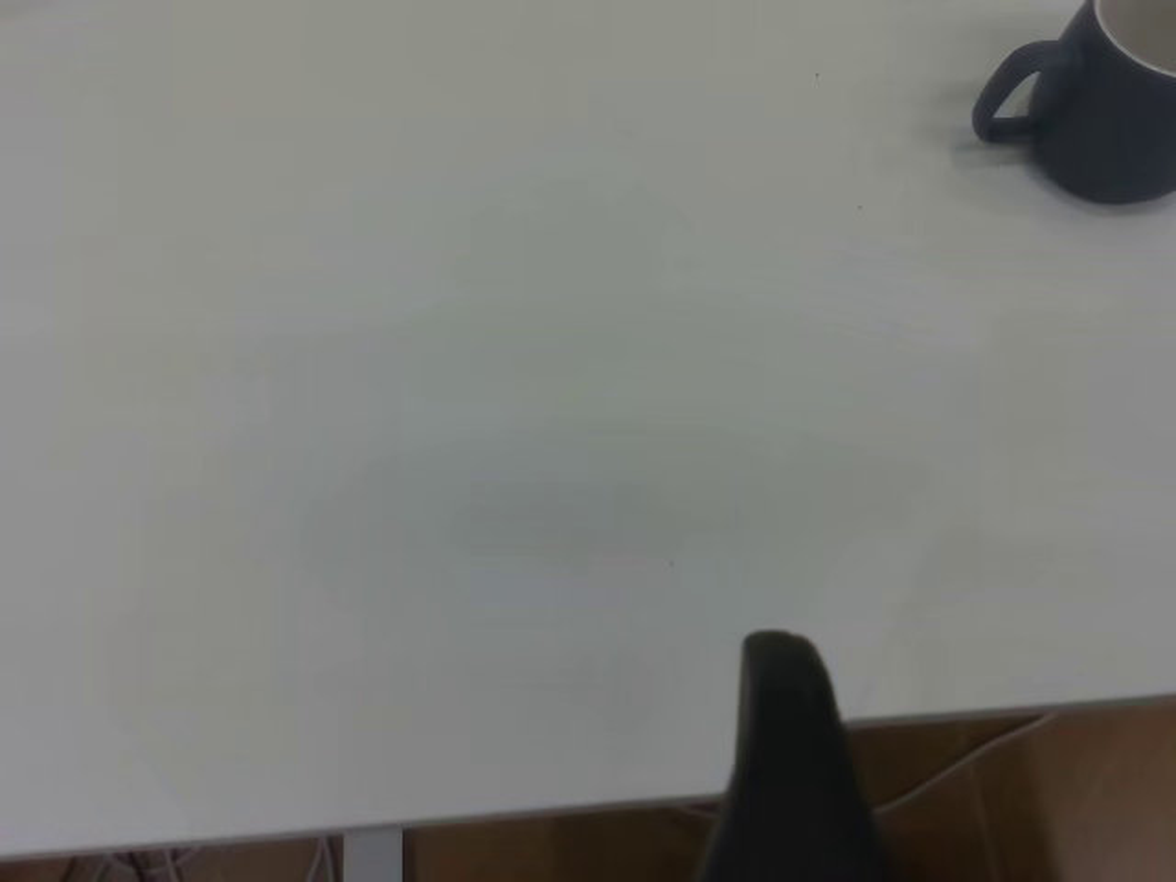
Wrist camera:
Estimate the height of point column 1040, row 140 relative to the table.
0.019 meters
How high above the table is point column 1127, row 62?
0.096 meters
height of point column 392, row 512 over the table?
0.000 meters
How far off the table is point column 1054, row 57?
0.081 meters
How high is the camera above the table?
0.464 meters
